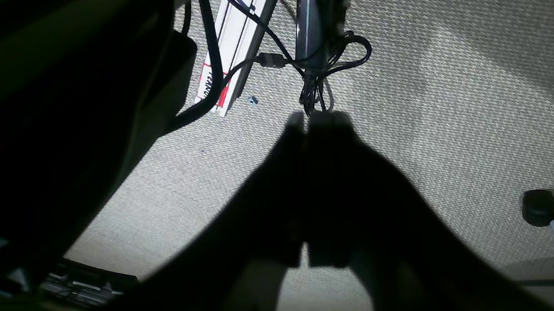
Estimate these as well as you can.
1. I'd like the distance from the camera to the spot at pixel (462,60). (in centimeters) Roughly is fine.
51
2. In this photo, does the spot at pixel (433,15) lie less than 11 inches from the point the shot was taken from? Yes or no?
No.
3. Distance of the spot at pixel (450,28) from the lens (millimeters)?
482
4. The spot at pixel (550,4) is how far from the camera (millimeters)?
431
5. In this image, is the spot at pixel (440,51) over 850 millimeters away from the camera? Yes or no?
No.
